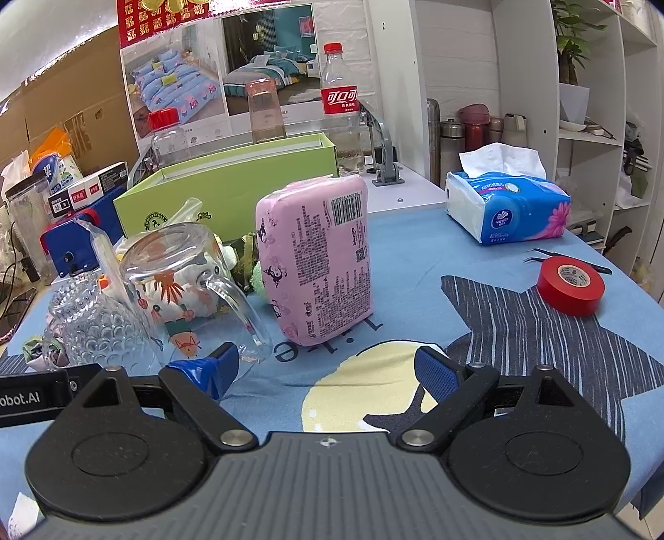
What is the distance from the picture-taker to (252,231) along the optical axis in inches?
14.16

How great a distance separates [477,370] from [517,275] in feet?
0.75

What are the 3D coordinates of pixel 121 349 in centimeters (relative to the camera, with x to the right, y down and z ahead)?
(-16.3, 6.1, 19.9)

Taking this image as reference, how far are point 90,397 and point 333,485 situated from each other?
2.72 inches

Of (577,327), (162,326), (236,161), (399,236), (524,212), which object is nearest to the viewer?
(162,326)

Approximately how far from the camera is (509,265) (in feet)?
0.91

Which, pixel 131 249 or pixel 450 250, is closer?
pixel 131 249

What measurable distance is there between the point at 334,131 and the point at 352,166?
0.07 metres

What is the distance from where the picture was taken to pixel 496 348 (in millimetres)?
197

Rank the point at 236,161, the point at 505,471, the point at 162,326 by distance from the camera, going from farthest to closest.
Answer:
the point at 236,161
the point at 162,326
the point at 505,471

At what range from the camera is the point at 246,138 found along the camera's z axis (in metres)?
0.53

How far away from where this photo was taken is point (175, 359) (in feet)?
0.59

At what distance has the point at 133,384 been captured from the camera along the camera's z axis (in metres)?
0.07

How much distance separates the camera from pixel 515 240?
0.998 ft

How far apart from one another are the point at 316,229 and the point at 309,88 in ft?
1.69

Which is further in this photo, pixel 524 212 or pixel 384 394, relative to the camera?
pixel 524 212

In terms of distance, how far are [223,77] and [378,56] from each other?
322mm

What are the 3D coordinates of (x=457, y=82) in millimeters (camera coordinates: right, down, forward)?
(304, -449, 589)

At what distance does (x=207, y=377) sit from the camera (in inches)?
3.82

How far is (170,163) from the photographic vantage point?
0.47m

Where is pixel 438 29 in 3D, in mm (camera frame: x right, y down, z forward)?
(252, -558, 516)

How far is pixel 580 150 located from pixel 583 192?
0.438 ft
